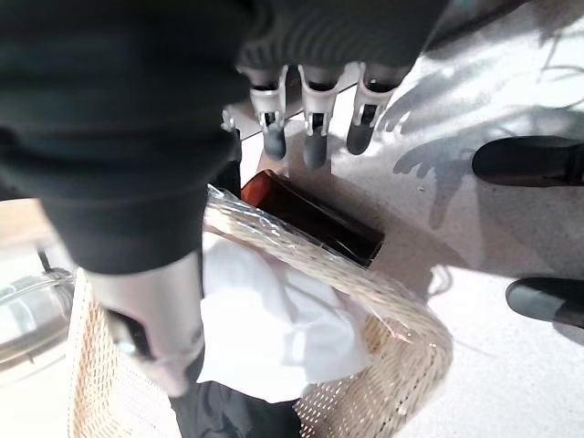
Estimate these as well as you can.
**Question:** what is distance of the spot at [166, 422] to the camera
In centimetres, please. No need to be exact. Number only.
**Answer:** 38

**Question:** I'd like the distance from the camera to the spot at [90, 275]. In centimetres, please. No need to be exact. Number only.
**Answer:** 6

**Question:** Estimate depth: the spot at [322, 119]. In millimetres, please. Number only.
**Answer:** 172

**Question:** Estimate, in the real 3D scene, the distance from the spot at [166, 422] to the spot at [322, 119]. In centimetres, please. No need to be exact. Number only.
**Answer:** 42

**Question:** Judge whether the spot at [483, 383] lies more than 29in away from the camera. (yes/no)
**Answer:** no

